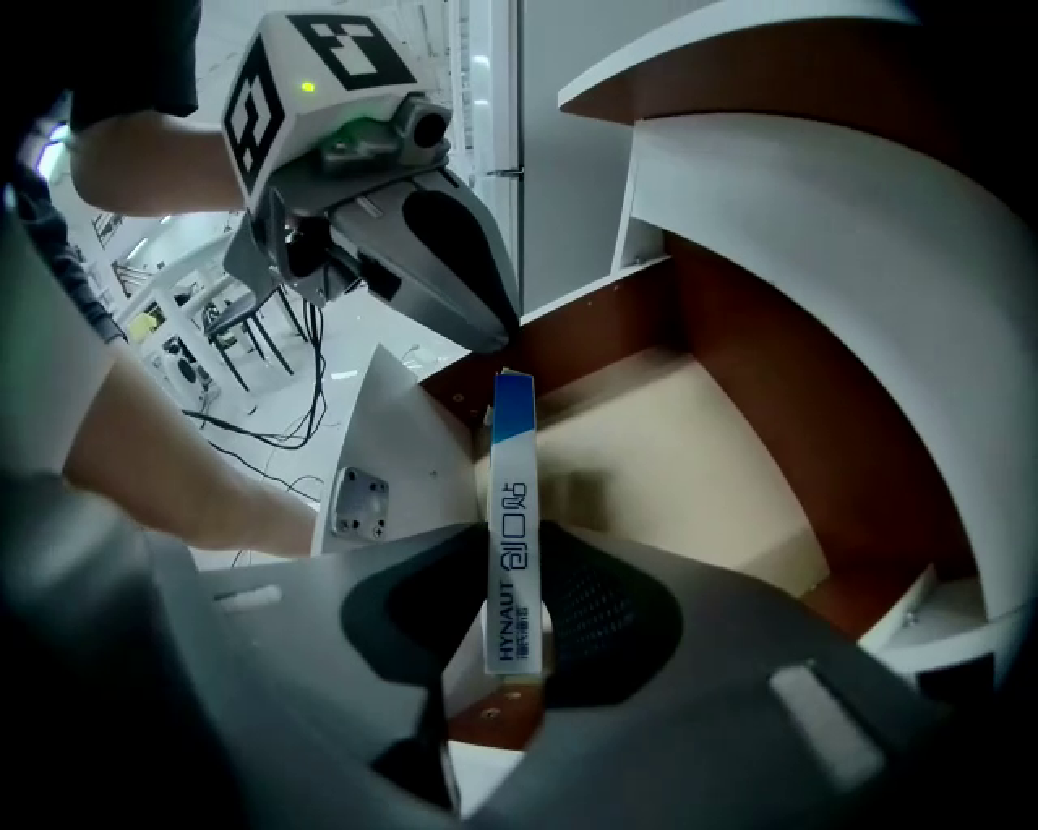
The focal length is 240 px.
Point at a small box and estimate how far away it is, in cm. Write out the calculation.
Pixel: (506, 551)
Endpoints: (488, 523), (539, 523)
Size in pixels = 539 - 488 = 51 px
Real size ≈ 2.2 cm
Distance from the camera = focal length × real size / size in pixels = 240 × 2.2 / 51 = 10.4 cm
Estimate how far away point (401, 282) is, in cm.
9.5
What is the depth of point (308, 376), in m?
1.462
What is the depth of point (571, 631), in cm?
6.9
